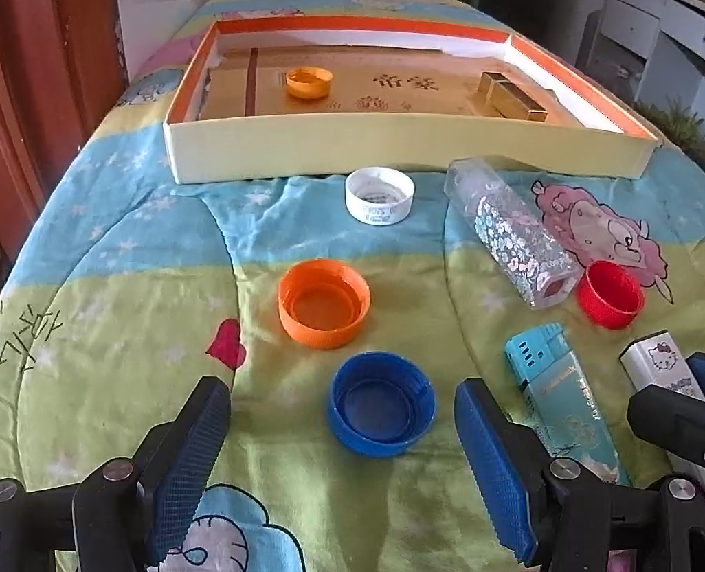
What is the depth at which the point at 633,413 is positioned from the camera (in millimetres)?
119

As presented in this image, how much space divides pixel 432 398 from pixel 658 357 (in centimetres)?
9.4

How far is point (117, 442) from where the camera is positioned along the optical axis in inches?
4.22

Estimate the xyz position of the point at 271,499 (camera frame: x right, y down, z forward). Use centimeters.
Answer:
(-2.2, 5.8, 10.4)

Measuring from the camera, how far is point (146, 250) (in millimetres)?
161

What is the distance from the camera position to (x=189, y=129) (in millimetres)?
171

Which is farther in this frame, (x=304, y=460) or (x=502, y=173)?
(x=502, y=173)

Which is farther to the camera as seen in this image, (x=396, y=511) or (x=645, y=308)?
(x=645, y=308)

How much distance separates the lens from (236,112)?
239mm

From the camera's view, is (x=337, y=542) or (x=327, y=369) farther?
(x=327, y=369)

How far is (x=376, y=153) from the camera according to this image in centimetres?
20.0

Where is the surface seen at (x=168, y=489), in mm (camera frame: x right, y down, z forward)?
(-36, 40, 71)

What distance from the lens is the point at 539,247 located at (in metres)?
0.155

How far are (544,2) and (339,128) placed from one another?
8.438ft

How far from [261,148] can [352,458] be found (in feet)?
0.462

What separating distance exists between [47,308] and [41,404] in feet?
0.146

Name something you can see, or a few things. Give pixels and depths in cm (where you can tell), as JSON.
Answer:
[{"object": "shallow cardboard tray", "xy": [408, 153], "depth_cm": 20.4}, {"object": "white cap", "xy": [380, 194], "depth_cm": 19.3}, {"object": "blue cap", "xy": [381, 410], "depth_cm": 12.4}, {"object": "small orange cap", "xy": [308, 84], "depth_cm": 24.2}, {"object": "gold box", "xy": [511, 95], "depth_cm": 25.9}, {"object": "wooden door", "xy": [9, 9]}]

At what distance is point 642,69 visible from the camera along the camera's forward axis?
1155mm
